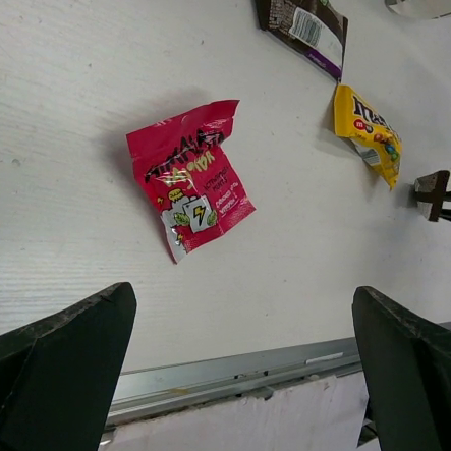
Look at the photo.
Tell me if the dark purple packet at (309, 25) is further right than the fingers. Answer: yes
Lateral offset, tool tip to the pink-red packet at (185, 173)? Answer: left 4.4 centimeters
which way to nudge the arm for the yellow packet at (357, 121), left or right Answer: right
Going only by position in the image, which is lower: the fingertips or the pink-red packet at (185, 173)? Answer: the fingertips
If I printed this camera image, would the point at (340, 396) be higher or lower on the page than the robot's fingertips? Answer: lower
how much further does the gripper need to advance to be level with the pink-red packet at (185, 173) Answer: 13.3 centimeters
